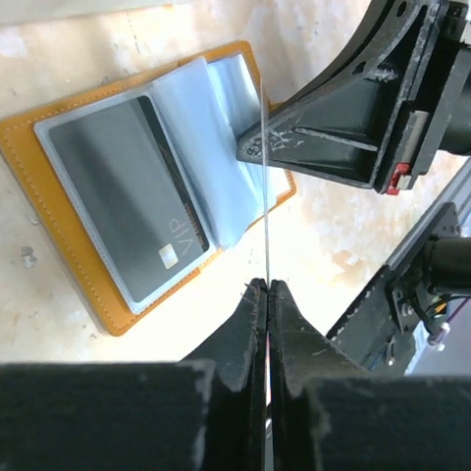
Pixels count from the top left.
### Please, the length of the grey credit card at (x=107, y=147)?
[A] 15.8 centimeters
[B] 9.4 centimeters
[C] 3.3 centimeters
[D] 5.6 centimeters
B

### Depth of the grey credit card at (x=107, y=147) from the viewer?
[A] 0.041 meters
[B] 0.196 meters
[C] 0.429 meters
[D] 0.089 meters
B

